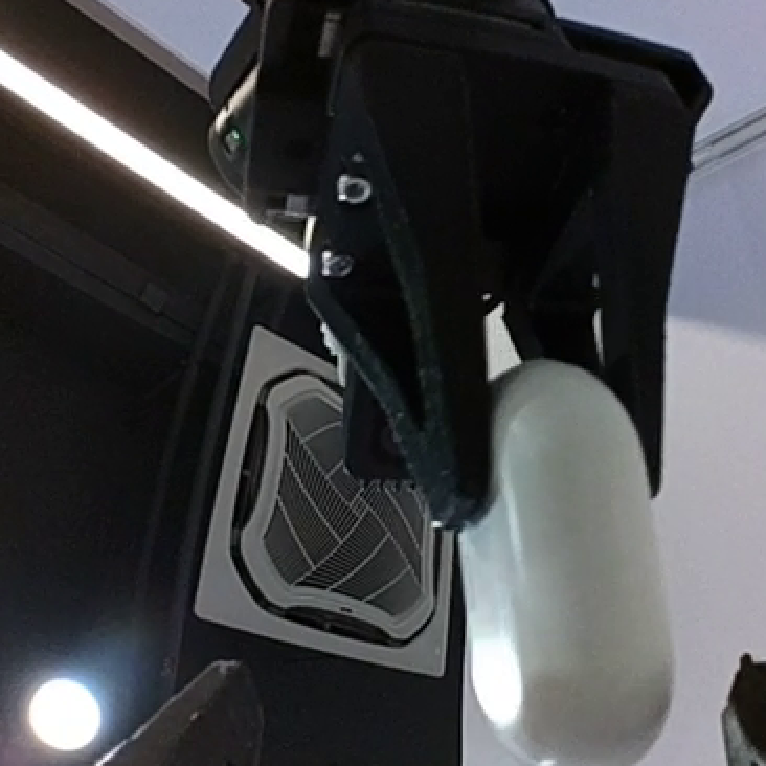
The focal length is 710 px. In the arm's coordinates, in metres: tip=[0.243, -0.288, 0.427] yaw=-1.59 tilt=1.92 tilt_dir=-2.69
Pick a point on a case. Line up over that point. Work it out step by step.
Case: at (570, 557)
Where the gripper would land: (534, 706)
Offset right in the image ≈ -0.004 m
Offset up in the image ≈ -0.019 m, after correcting for the viewing angle (in raw pixels, the point is above the landing spot)
Image right, in the arm's axes = (cos(yaw), sin(yaw)) = (cos(-1.59), sin(-1.59)) = (-0.019, -1.000)
Image up, in the arm's axes = (-sin(yaw), cos(yaw)) = (1.000, -0.019)
Move = offset right × image right + offset up × image up = -0.004 × (-0.019, -1.000) + (-0.019) × (1.000, -0.019) = (-0.019, 0.004) m
Goal = tip + move = (0.243, -0.288) + (-0.019, 0.004) = (0.224, -0.284) m
Distance to move = √((-0.019)² + 0.004²) = 0.019 m
Lined up before moving (within 0.02 m)? 0.019 < 0.02, so yes
